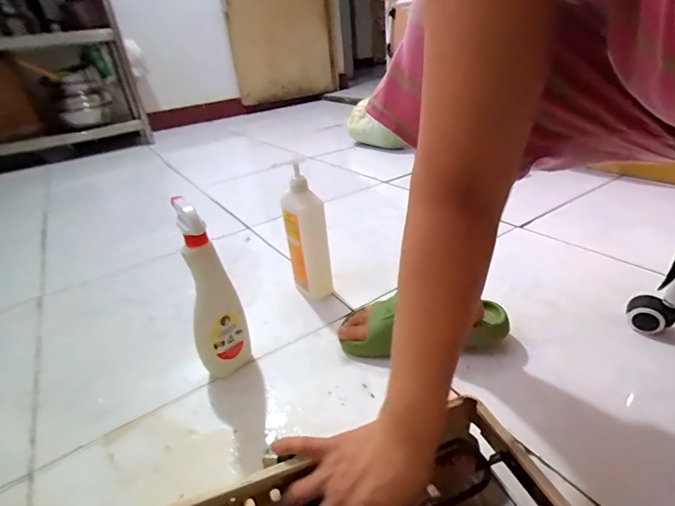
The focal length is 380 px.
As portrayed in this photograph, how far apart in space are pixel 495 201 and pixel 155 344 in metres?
0.58

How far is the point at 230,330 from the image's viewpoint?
1.809ft

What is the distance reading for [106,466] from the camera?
0.46 m

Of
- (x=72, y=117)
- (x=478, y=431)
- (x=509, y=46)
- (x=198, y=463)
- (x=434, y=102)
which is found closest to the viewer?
(x=509, y=46)

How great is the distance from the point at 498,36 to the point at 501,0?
0.066 feet

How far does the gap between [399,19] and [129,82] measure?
65.98 inches

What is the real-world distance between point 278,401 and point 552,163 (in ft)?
1.50

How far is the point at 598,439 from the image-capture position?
46.1 cm

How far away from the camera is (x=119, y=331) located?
2.240 feet

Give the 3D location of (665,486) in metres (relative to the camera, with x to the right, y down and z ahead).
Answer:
(0.350, 0.249, 0.404)

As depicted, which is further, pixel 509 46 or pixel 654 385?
pixel 654 385

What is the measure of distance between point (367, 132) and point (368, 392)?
1.26 m

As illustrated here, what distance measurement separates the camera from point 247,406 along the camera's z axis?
0.52m

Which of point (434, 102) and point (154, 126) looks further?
point (154, 126)

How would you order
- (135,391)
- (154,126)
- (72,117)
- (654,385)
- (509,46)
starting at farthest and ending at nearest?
(154,126) > (72,117) > (135,391) > (654,385) > (509,46)

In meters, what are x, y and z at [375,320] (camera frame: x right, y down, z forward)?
(0.057, 0.102, 0.571)

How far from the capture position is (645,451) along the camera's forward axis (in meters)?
0.44

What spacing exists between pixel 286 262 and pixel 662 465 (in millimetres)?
845

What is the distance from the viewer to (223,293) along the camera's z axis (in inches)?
20.55

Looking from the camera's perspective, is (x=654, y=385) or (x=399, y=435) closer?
(x=399, y=435)

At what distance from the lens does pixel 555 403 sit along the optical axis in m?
0.50

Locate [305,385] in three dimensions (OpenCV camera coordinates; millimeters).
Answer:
(-46, 192, 550)

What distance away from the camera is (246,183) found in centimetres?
155.7
